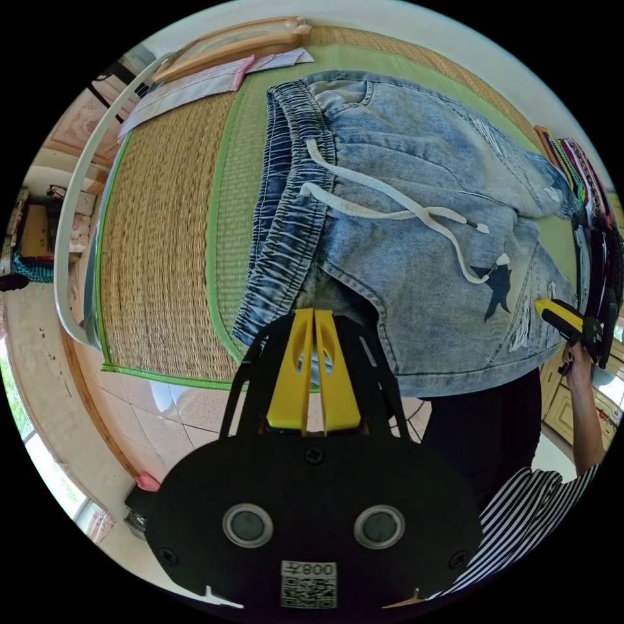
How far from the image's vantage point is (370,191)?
132 mm

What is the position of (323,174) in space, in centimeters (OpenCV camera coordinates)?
(0.6, -12.3, 12.8)

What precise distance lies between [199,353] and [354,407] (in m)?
0.20

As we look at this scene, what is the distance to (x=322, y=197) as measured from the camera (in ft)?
0.42

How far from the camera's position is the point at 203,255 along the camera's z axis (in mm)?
179

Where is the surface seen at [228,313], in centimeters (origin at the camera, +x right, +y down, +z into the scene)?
(-9.6, -0.6, 18.6)

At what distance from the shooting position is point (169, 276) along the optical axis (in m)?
0.18

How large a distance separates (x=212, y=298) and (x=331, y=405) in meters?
0.18

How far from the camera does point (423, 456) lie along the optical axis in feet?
0.14

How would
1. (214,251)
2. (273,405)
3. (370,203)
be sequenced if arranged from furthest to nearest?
(214,251) → (370,203) → (273,405)

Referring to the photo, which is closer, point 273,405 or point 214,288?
point 273,405

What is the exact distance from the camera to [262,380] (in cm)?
7.6

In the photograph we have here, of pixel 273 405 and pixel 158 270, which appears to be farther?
pixel 158 270

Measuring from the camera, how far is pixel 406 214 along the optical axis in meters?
0.13

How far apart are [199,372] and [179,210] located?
0.683ft

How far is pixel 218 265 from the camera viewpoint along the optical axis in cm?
17.9

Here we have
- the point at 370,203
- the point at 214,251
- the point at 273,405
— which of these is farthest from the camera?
the point at 214,251

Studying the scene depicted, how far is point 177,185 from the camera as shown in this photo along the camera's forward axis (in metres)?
0.16

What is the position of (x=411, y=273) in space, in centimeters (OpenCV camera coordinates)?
(8.4, -4.1, 14.7)

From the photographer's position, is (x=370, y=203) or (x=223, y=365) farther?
(x=223, y=365)

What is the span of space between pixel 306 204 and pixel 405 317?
0.13m

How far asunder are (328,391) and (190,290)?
201 mm

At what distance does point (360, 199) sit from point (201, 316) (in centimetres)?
20.5
